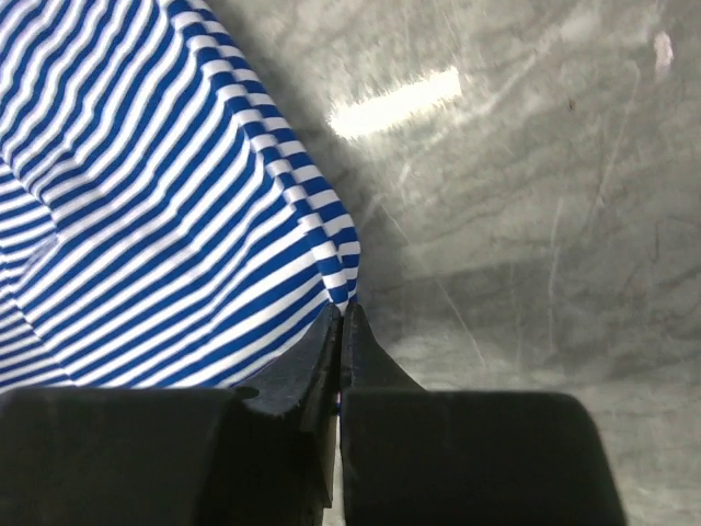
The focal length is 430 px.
depth of the surface at (x=636, y=495) (meters): 0.139
the surface at (x=78, y=262) vs the surface at (x=567, y=144) nearer: surface at (x=567, y=144)
depth order the surface at (x=676, y=471) vs the surface at (x=99, y=88) - farther: surface at (x=99, y=88)
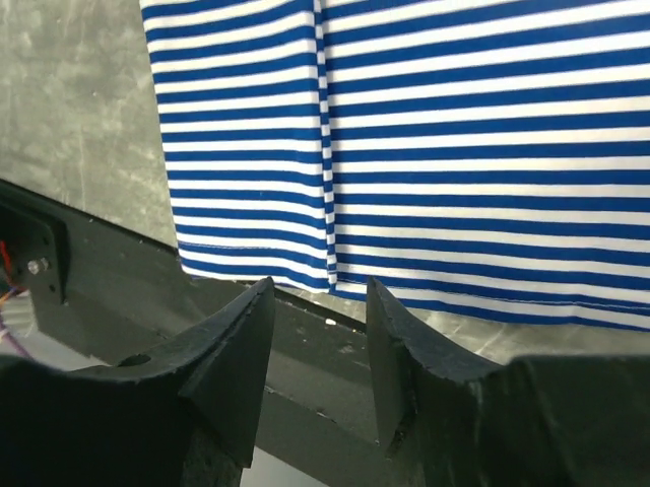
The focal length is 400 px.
depth of the surface at (x=300, y=451) (meters): 0.248
the surface at (x=472, y=160) vs the surface at (x=143, y=62) nearer: surface at (x=472, y=160)
depth order the surface at (x=559, y=276) vs the surface at (x=274, y=472) - farther: surface at (x=274, y=472)
